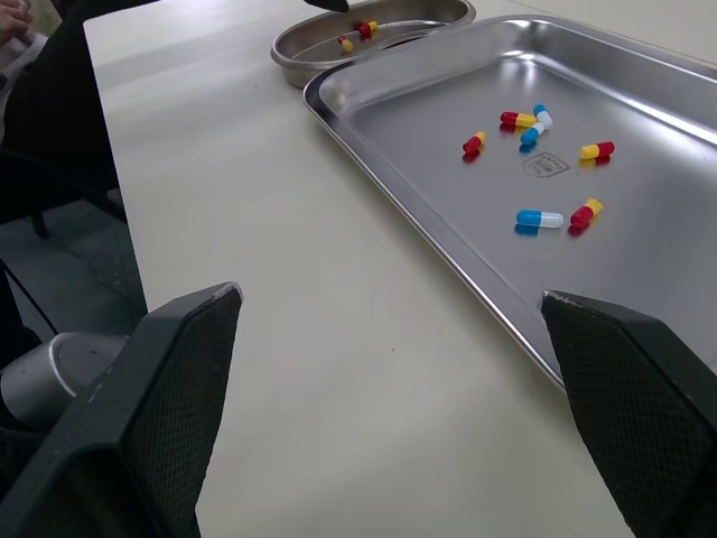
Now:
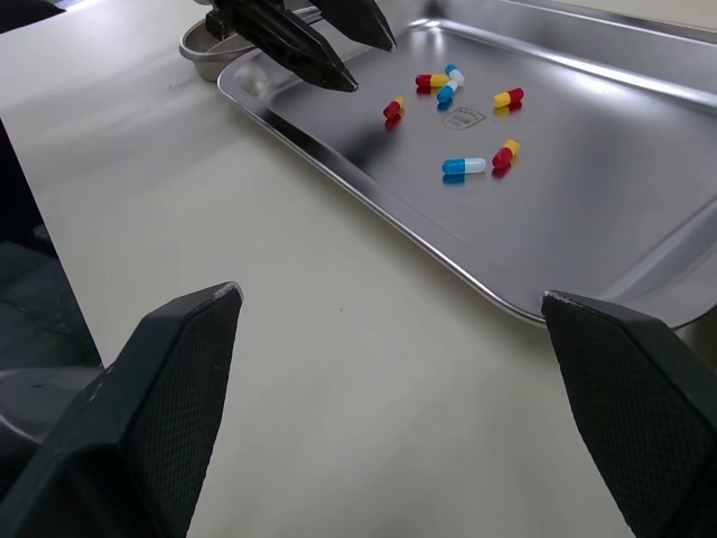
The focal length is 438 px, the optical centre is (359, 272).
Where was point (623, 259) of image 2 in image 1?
[701, 353]
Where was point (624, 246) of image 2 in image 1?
[704, 338]
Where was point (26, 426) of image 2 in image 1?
[75, 389]
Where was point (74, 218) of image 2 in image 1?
[149, 205]
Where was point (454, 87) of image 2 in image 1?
[540, 131]
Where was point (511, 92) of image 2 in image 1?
[601, 145]
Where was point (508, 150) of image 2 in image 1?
[588, 210]
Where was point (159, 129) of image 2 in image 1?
[239, 128]
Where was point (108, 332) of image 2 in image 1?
hidden
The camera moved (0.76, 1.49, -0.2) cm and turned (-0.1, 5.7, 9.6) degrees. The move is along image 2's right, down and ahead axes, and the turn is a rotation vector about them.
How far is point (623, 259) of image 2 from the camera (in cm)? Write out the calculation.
Match in image 1: (701, 353)
Lens distortion: small
Corrected for the turn = (701, 353) rotated by (0.1, -5.7, -9.6) degrees = (644, 296)
Shift in y = 296 - 259 = 37 px
Pixels from centre = 296 - 272 = 24 px
Depth = (focal length × move down - pixels from centre × move ahead) / shift = (438 × 1.49 - 24 × (-0.2)) / 37 = (652.62 - (-4.8)) / 37 = 657.42 / 37 = 17.8 cm
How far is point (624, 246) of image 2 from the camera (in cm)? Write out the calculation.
Match in image 1: (704, 338)
Lens distortion: too large to triangulate
Depth ≈ 18.2 cm
